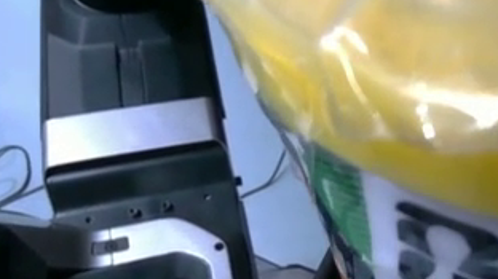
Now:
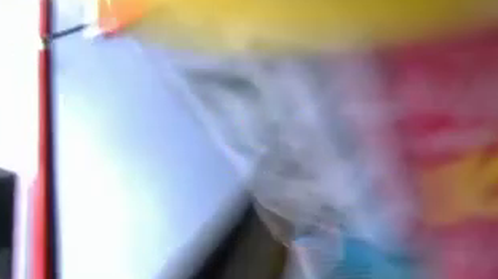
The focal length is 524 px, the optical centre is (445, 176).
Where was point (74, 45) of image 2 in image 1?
out of view
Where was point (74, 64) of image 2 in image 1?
out of view
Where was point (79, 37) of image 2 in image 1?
out of view
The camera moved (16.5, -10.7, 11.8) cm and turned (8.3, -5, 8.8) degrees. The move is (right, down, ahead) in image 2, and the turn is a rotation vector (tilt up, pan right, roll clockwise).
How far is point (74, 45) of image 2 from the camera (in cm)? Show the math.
Match in image 1: out of view, so can't triangulate
Depth ≈ 39.4 cm
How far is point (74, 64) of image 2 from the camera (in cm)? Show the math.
Match in image 1: out of view, so can't triangulate
Depth ≈ 37.9 cm
